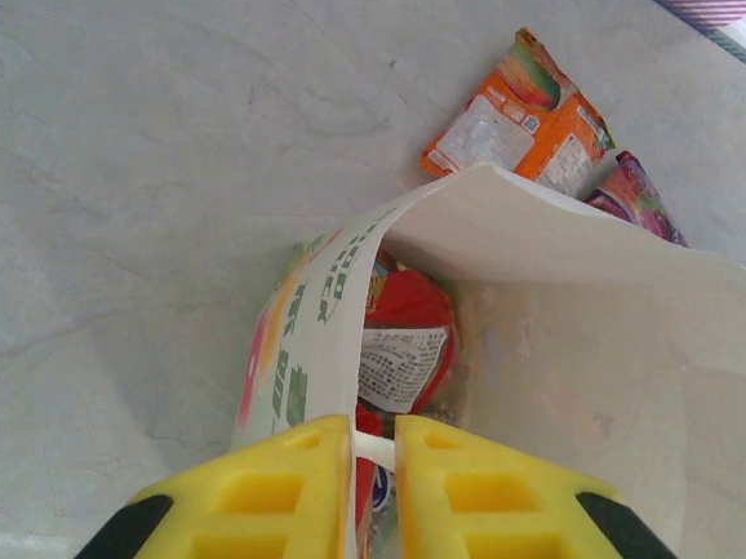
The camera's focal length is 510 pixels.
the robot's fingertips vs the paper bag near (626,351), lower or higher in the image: Lower.
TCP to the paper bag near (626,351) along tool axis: 3.6 inches.
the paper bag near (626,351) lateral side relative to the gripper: Right.
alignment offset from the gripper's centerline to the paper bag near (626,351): 4.0 inches to the right, 2.0 inches down.
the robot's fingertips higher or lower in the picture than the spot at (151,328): Lower.
